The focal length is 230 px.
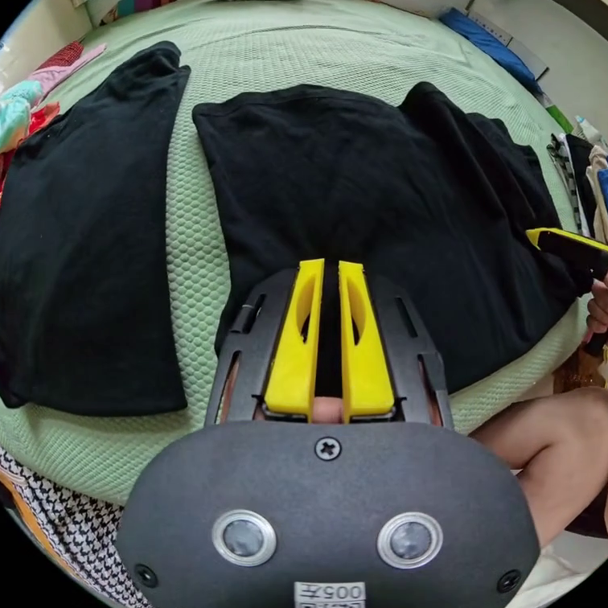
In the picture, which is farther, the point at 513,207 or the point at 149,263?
the point at 513,207

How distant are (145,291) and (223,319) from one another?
6.4 cm

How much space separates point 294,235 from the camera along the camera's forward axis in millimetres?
178

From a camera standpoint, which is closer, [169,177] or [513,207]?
[169,177]

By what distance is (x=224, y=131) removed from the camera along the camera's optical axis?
0.17 meters

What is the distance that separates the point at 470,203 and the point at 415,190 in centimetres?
7.6

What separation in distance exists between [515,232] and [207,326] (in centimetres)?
36.3

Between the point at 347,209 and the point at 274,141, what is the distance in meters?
0.10

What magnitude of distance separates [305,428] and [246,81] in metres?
0.35

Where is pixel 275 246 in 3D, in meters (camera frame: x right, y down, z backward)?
(-0.023, -0.045, -0.174)

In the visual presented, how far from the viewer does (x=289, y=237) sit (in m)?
0.18

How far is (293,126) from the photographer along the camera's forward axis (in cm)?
18.4

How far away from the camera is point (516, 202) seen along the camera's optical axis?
0.630ft

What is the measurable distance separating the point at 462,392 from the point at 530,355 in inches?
4.99

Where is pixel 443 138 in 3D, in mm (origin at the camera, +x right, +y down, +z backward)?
(160, -192, -185)

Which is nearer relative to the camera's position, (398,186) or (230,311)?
(230,311)

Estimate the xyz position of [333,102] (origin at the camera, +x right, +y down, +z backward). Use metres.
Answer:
(0.025, -0.217, -0.182)

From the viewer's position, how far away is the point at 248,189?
173 millimetres

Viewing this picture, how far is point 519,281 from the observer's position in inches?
7.39

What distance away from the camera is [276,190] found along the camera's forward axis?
17.8 centimetres

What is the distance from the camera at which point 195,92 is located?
0.608 feet
